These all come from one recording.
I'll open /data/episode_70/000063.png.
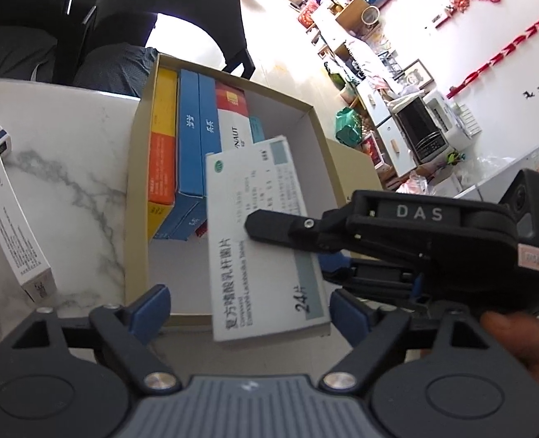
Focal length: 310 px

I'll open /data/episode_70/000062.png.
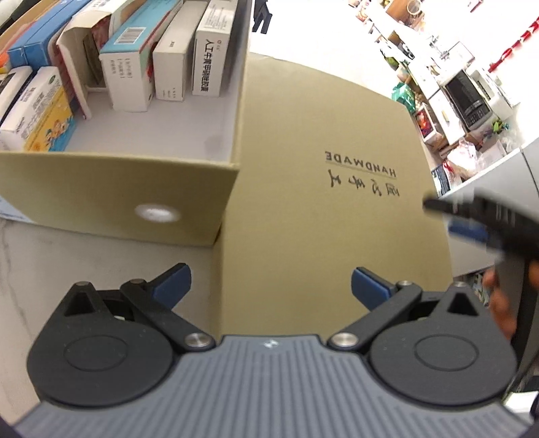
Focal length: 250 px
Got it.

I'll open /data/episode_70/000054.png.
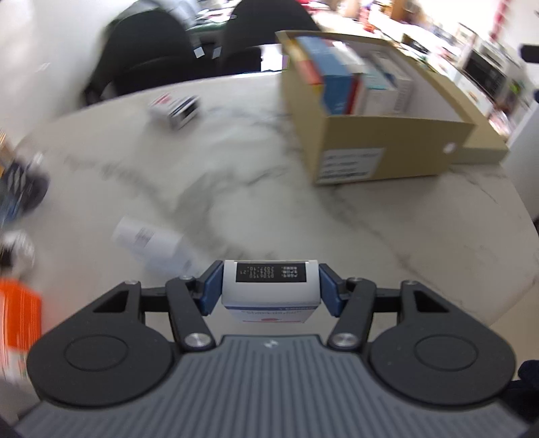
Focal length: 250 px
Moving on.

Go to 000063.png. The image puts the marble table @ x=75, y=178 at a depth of 30 centimeters.
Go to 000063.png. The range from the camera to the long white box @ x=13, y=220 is 18 centimeters.
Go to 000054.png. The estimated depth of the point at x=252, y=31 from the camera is 88 centimeters.
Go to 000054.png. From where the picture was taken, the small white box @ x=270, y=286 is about 12 centimeters away.
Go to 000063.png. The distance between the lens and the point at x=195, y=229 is 33 centimeters.
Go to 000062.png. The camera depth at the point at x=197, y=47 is 16 centimeters.
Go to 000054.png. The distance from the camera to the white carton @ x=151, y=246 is 19 centimeters.
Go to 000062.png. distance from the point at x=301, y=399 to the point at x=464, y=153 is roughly 179 centimeters
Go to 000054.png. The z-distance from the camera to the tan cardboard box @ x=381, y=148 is 28 centimeters.
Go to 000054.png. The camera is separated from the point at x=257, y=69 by 109 centimeters.
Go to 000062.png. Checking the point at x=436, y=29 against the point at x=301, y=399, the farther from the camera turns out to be the point at x=436, y=29.
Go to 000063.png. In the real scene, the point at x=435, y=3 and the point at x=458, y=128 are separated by 144 centimeters, point to point.
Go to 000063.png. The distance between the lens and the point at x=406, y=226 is 11 centimeters.
